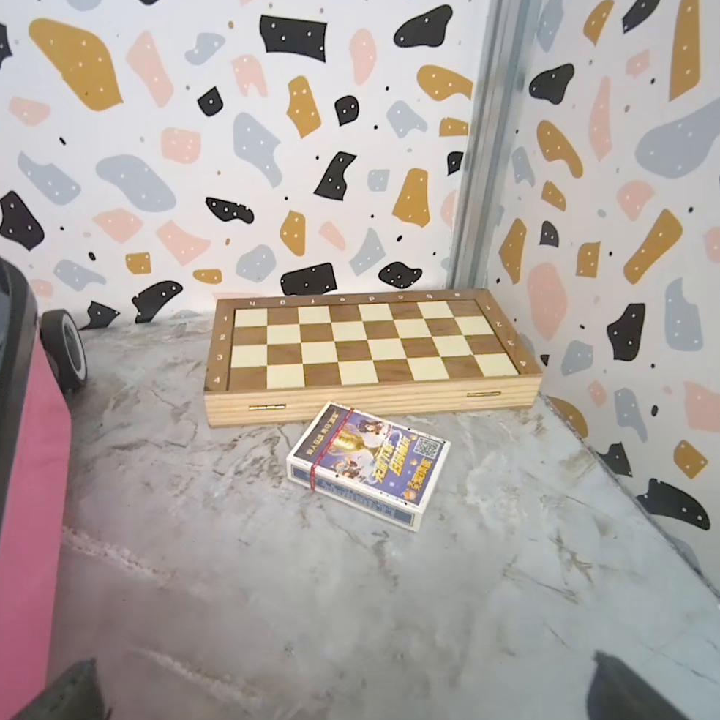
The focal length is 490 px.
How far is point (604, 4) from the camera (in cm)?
34.2
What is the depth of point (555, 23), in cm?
38.5
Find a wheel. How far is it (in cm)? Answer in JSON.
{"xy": [55, 323], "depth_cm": 34.2}
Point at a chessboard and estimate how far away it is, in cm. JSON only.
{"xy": [387, 350], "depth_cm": 36.7}
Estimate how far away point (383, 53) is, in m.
0.40
